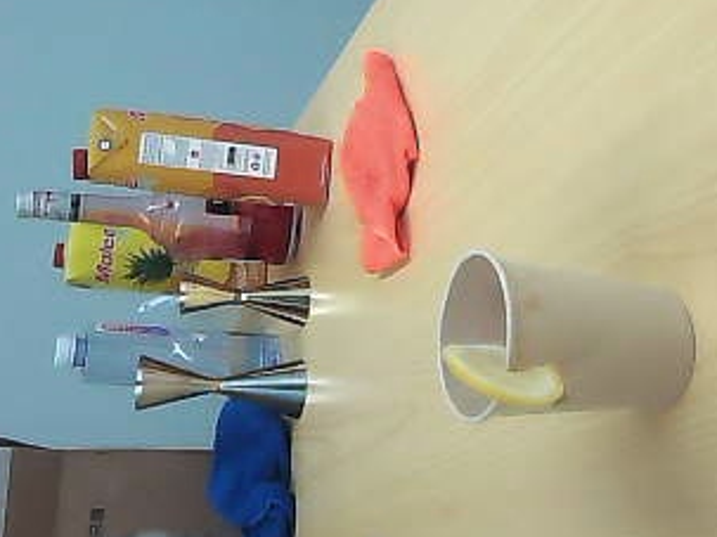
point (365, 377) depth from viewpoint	91.4 centimeters.
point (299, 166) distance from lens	105.7 centimeters.
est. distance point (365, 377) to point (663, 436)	44.3 centimeters.
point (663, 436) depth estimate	49.0 centimeters.
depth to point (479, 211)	70.3 centimeters.
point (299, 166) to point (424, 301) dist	31.4 centimeters.
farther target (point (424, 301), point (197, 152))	Point (197, 152).
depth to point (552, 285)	45.1 centimeters.
